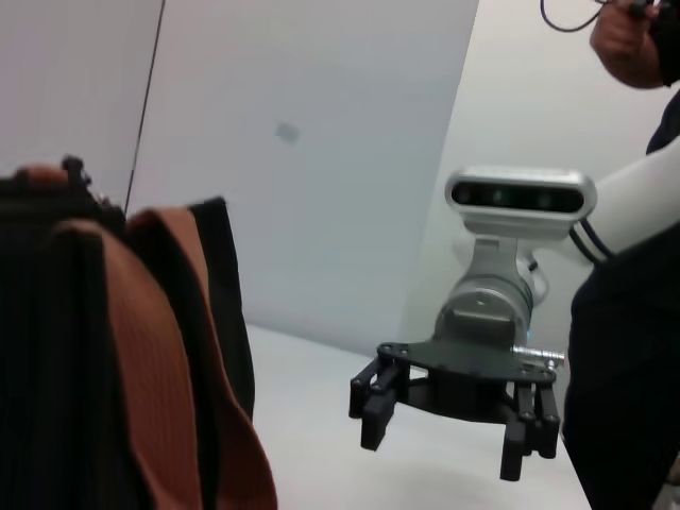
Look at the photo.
Q: Estimate the true distance between the surface at x=329, y=411 and the surface at x=402, y=193.
A: 33 cm.
Q: Estimate the true distance between the surface at x=330, y=323 and the surface at x=409, y=119.
A: 29 cm.
Q: Estimate the true distance between the surface at x=371, y=252 and the surface at x=217, y=81.
A: 31 cm.
Q: Which of these two is further from the camera: the surface at x=329, y=411, the surface at x=217, y=81?
A: The surface at x=217, y=81.
Q: What distance is the surface at x=532, y=39 from the camera at?
A: 172 cm.
Q: Estimate depth: the surface at x=409, y=119.
A: 84 cm.
Q: distance from camera to the surface at x=330, y=323?
A: 88 cm.
Q: I want to know how far the surface at x=371, y=252 is from the camera.
A: 86 cm.
